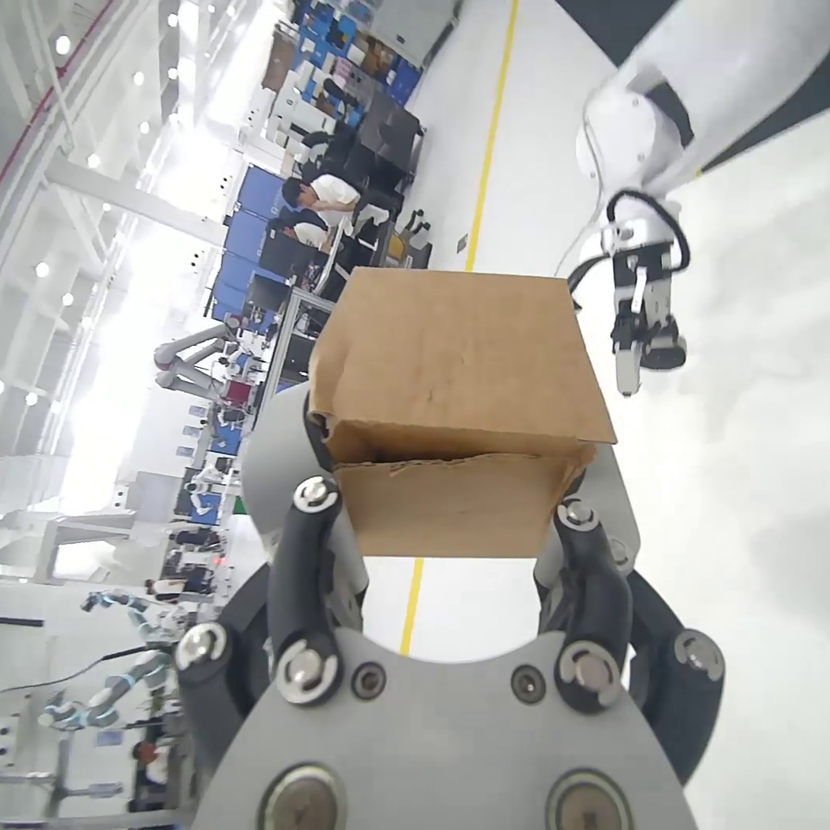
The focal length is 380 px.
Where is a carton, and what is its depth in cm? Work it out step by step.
Location: (460, 392)
Edge pixels: (308, 411), (609, 417)
Size in the image = √((609 - 308)² + (417 - 411)²) = 301 px
Real size ≈ 8.0 cm
Depth = focal length × real size / size in the image = 380 × 8.0 / 301 = 10.1 cm
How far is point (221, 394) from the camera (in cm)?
306.6
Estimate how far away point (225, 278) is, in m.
5.42
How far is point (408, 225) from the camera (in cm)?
358.7
